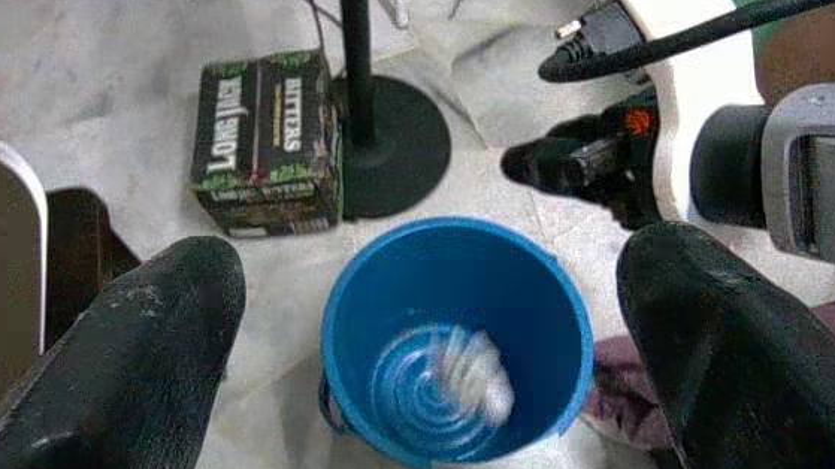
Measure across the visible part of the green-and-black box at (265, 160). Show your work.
Actual span ~ 25.4 cm
Edge pixels: (263, 58), (267, 233)
Span in the image = sqrt((267 - 263)**2 + (233 - 58)**2) = 175 px
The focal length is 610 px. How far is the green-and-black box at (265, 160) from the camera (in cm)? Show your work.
Depth = focal length * actual span / span in the image = 610 * 25.4 / 175 = 88.5 cm
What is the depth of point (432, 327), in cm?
83.8
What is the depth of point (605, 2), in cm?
20.4
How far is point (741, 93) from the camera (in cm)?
20.9
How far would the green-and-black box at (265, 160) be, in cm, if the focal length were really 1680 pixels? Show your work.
Depth = focal length * actual span / span in the image = 1680 * 25.4 / 175 = 243.8 cm
